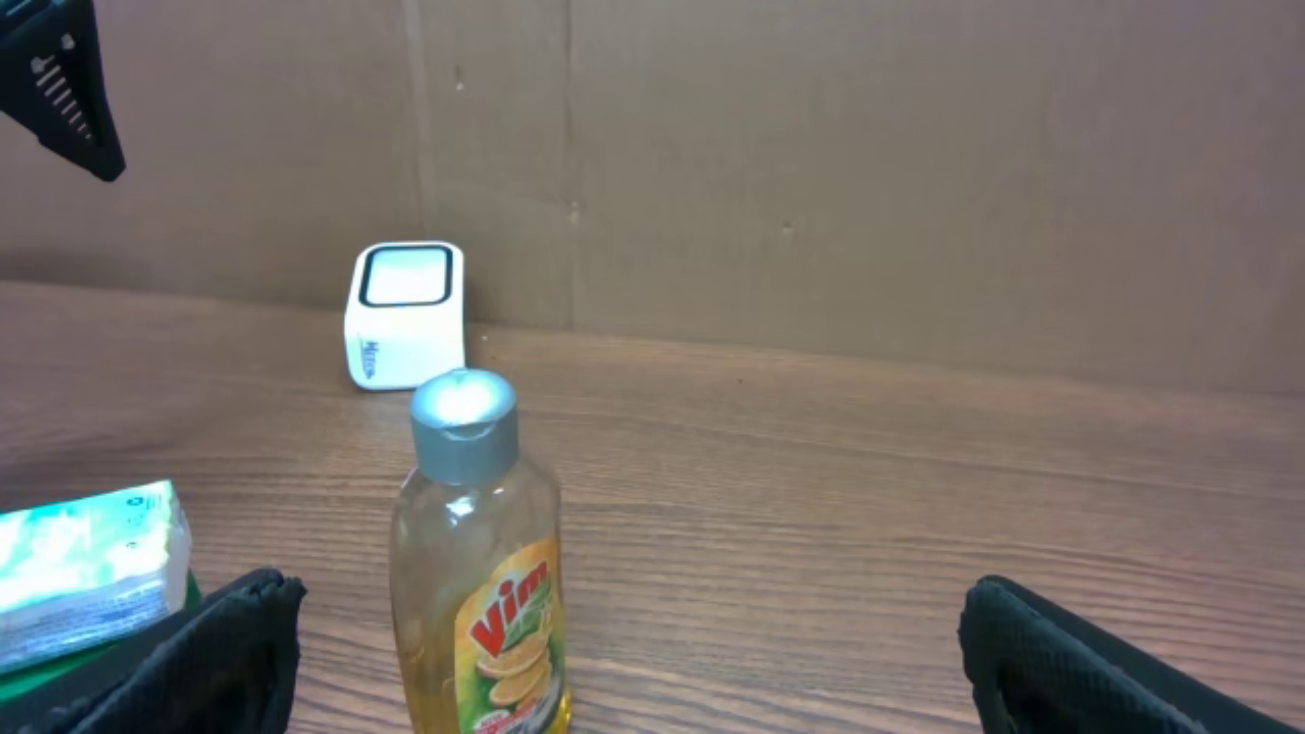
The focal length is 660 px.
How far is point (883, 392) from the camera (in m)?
0.56
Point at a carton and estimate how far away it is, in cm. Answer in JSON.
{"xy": [92, 575], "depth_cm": 19.7}
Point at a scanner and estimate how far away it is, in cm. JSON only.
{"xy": [408, 312], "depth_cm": 51.6}
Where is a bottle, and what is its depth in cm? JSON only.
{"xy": [480, 561], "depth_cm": 19.9}
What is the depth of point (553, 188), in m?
0.60
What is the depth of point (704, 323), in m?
0.63
